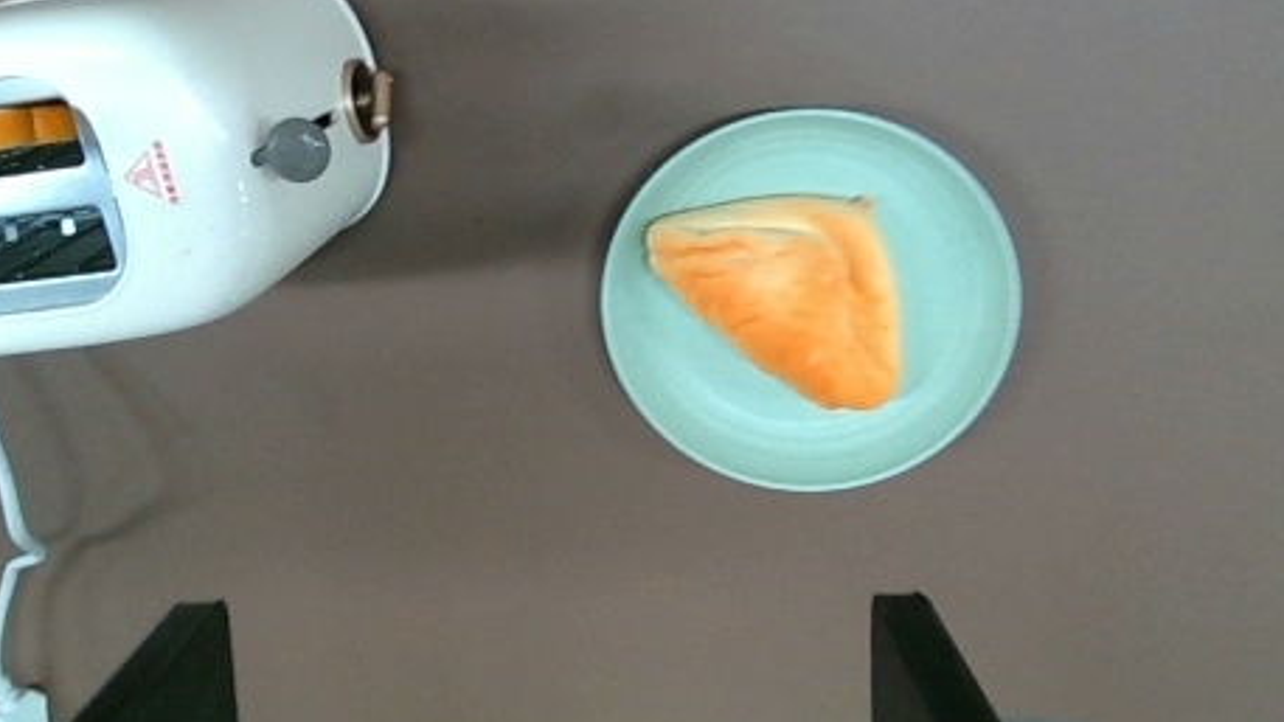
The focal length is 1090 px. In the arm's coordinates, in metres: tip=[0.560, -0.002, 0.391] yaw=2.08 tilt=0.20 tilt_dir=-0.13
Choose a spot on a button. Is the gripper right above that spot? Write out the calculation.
Button: at (296, 147)
Where the gripper would land: (706, 97)
Offset right in the picture: about -0.145 m
Offset up in the picture: about 0.009 m, ignoring height (the point only appears below the landing spot because of the viewpoint)
Picture right, in the arm's axes = (cos(yaw), sin(yaw)) = (cos(2.08), sin(2.08)) = (-0.487, 0.873)
Picture up, in the arm's axes = (-sin(yaw), cos(yaw)) = (-0.873, -0.487)
Move = offset right * picture right + offset up * picture up = -0.145 * (-0.487, 0.873) + 0.009 * (-0.873, -0.487) = (0.063, -0.131) m
Target = tip + move = (0.560, -0.002) + (0.063, -0.131) = (0.623, -0.133) m
Distance to move = sqrt(0.063^2 + (-0.131)^2) = 0.145 m
Lined up (within 0.02 m)? 0.145 >= 0.02, so no
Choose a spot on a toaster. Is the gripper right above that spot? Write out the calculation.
Toaster: at (57, 158)
Where the gripper would land: (706, 97)
Offset right in the picture: about -0.242 m
Offset up in the picture: about 0.004 m
Picture right, in the arm's axes = (cos(yaw), sin(yaw)) = (cos(2.08), sin(2.08)) = (-0.487, 0.873)
Picture up, in the arm's axes = (-sin(yaw), cos(yaw)) = (-0.873, -0.487)
Move = offset right * picture right + offset up * picture up = -0.242 * (-0.487, 0.873) + 0.004 * (-0.873, -0.487) = (0.114, -0.213) m
Target = tip + move = (0.560, -0.002) + (0.114, -0.213) = (0.674, -0.215) m
Distance to move = sqrt(0.114^2 + (-0.213)^2) = 0.242 m
Lined up (within 0.02 m)? 0.242 >= 0.02, so no
